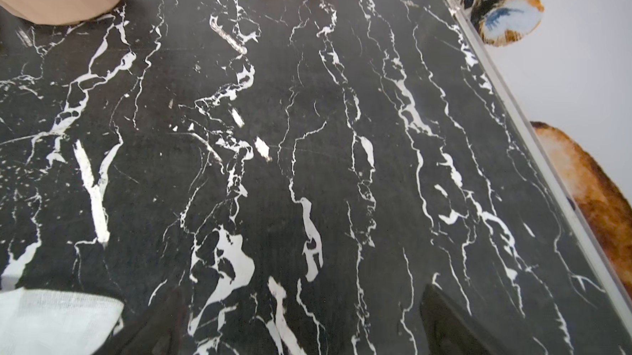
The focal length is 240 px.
- I'm trying to aim at the crumpled white wipe located at x=26, y=329 — tell me the sideways and up/down shift. In centimeters, please.
- 14.9 cm left, 4.5 cm down.
- Distance the end effector must still advance to draw level with the crumpled white wipe located at x=26, y=329 (centimeters)?
- Around 1.3 cm.
